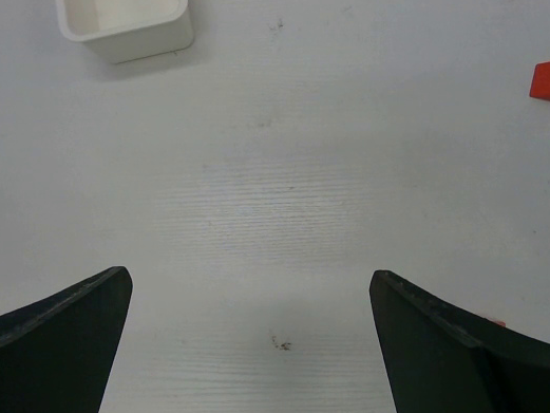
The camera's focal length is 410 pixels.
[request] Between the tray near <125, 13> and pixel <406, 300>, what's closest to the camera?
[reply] pixel <406, 300>
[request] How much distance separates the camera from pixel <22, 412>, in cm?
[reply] 8 cm
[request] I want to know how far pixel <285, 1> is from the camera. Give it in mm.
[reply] 373 mm
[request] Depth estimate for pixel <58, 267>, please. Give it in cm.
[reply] 35 cm
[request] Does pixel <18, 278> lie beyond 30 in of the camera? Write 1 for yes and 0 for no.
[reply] 0
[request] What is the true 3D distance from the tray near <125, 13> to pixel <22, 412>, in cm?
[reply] 38 cm
